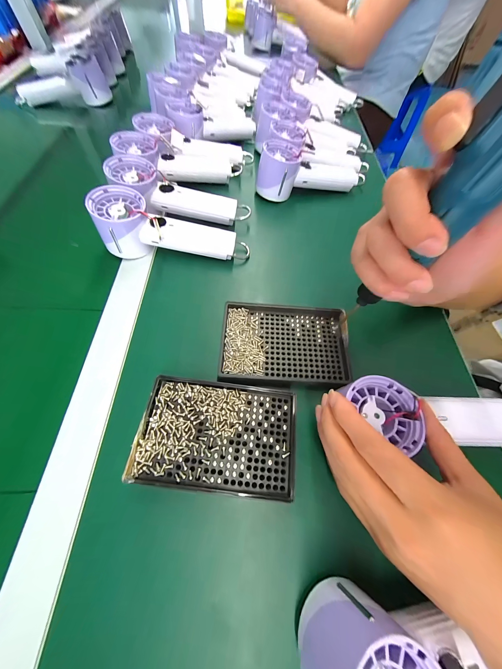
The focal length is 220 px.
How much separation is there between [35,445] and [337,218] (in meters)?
1.10

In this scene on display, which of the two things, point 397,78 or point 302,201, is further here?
point 397,78

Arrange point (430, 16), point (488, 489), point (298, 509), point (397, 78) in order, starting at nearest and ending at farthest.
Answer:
point (488, 489)
point (298, 509)
point (430, 16)
point (397, 78)

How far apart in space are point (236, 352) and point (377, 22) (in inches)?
41.15

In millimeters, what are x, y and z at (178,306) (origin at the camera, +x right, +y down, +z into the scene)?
(-105, -41, 317)

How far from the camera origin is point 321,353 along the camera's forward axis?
0.24m

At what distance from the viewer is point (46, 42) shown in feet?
1.93

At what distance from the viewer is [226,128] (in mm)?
418

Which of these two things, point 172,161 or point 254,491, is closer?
point 254,491

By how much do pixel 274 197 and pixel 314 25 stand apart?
767 mm

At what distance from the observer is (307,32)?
0.68 meters

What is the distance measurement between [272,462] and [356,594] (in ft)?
0.32

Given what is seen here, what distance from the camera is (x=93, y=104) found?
49.5 centimetres

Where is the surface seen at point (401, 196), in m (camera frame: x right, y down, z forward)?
(0.085, -0.078, 0.124)

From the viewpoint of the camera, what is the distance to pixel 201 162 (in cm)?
36.4

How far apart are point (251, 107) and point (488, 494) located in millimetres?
741

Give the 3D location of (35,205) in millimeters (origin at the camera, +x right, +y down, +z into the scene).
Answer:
(-703, -420, 712)

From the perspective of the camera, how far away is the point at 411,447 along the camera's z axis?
0.17 meters

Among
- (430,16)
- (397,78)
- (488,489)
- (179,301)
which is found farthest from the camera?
(397,78)

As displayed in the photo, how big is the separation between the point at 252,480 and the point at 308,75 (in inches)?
31.79

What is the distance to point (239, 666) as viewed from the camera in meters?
0.26

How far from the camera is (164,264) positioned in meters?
0.30
